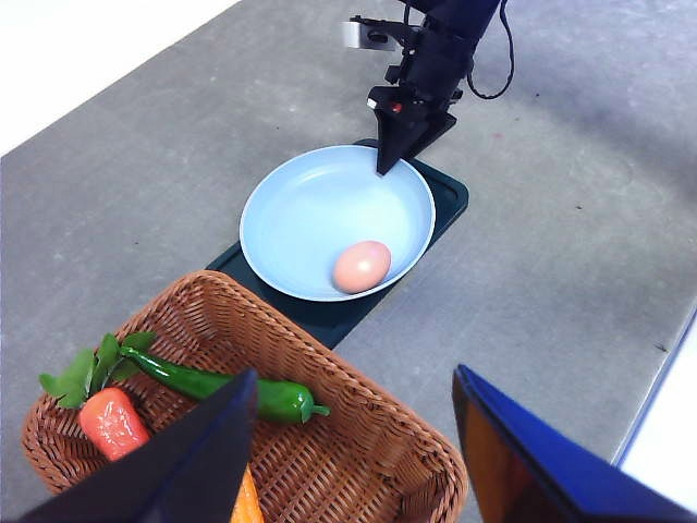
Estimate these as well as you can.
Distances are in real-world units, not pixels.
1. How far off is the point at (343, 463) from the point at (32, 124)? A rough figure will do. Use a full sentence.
The actual distance between the point at (32, 124) and the point at (343, 463) is close to 0.64 m.
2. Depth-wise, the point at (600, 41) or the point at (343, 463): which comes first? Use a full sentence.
Between the point at (600, 41) and the point at (343, 463), the one more in the foreground is the point at (343, 463).
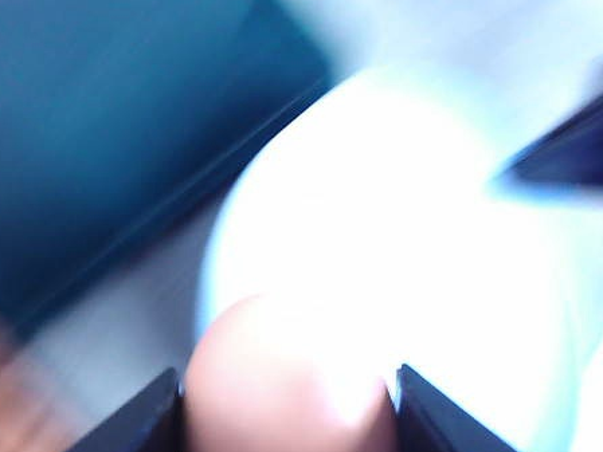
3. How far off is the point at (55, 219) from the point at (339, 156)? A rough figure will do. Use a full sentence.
The actual distance between the point at (339, 156) and the point at (55, 219) is close to 0.14 m.
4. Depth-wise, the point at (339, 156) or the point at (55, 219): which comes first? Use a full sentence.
Between the point at (339, 156) and the point at (55, 219), the one more in the foreground is the point at (55, 219).
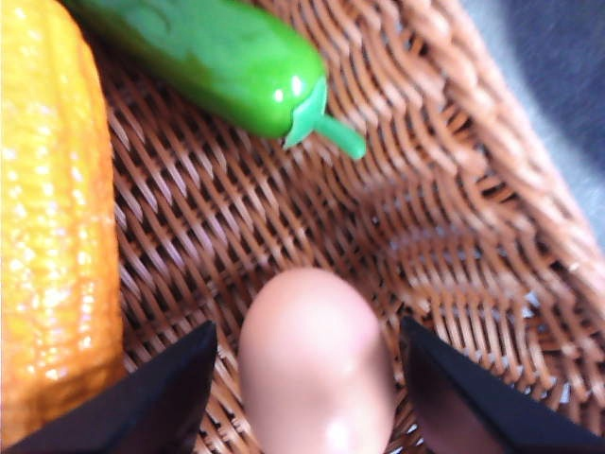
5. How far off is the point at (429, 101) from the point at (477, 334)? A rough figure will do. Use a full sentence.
The actual distance between the point at (477, 334) and the point at (429, 101) is close to 0.08 m.
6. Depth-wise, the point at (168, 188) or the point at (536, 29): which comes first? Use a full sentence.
Between the point at (168, 188) and the point at (536, 29), the one more in the foreground is the point at (168, 188).
